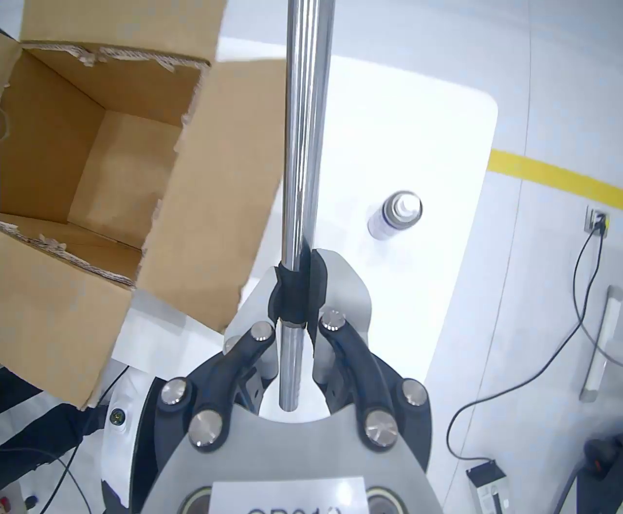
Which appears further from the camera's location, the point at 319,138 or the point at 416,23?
the point at 416,23

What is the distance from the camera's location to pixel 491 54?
0.93 meters

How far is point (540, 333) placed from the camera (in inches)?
34.02

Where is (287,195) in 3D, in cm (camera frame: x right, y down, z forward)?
(-0.7, -2.8, 10.4)

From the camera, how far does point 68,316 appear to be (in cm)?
21.6

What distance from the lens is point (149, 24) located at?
215mm

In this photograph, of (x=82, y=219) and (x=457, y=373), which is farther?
(x=457, y=373)

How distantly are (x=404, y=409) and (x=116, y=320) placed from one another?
0.827ft

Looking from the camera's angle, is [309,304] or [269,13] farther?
[269,13]

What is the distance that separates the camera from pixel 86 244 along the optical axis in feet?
1.03

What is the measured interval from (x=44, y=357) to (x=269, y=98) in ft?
1.06

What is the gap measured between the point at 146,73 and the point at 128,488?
999 mm

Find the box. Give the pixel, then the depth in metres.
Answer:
(73,160), 0.385 metres

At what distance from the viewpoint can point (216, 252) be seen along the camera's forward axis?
201 millimetres

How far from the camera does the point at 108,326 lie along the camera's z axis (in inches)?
8.45

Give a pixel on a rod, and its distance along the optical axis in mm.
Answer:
(301, 156), 95 mm

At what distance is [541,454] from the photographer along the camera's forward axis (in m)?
0.85

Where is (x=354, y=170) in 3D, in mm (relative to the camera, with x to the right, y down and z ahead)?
(79, -139, 365)

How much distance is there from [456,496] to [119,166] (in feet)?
4.75
